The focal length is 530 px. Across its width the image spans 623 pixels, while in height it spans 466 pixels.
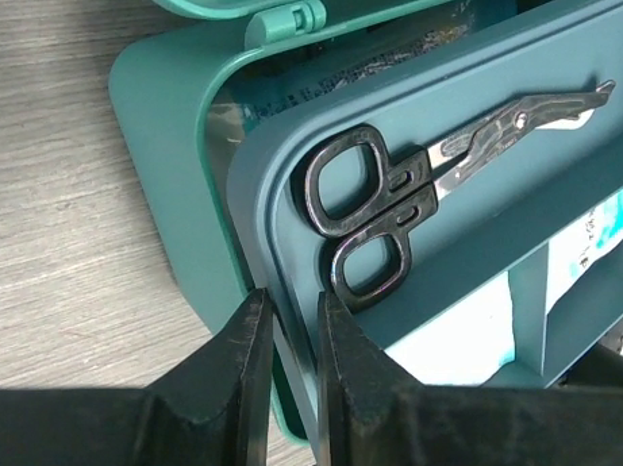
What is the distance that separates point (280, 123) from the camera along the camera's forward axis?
0.131 m

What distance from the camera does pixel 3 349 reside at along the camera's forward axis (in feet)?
0.832

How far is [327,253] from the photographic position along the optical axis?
0.534 feet

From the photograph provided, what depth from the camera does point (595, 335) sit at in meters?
0.260

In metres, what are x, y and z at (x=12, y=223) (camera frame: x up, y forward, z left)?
(0.004, 0.237, 0.136)

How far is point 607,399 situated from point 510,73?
6.75 inches

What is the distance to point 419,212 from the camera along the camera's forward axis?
17.5cm

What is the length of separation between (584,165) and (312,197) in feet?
0.470

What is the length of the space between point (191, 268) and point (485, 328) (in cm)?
12.3

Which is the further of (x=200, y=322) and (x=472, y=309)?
(x=200, y=322)

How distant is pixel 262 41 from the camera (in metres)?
0.141

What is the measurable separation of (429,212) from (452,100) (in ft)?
0.121

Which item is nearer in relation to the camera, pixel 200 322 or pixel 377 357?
pixel 377 357

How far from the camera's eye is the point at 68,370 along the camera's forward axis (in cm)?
27.7

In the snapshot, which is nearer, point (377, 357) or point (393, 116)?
point (377, 357)

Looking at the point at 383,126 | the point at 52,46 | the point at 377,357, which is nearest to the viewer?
the point at 377,357

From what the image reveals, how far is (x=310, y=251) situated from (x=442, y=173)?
5.4cm

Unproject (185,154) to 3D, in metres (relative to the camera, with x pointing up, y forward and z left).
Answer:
(0.024, 0.161, 0.038)

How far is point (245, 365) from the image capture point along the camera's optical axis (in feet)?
0.296

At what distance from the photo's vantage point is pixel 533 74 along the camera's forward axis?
192 millimetres

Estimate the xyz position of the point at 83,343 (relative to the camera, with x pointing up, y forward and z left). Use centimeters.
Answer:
(-5.9, 27.6, 12.1)

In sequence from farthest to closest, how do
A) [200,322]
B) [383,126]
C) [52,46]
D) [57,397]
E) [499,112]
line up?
[200,322]
[52,46]
[499,112]
[383,126]
[57,397]

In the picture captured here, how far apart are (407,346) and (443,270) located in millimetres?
30
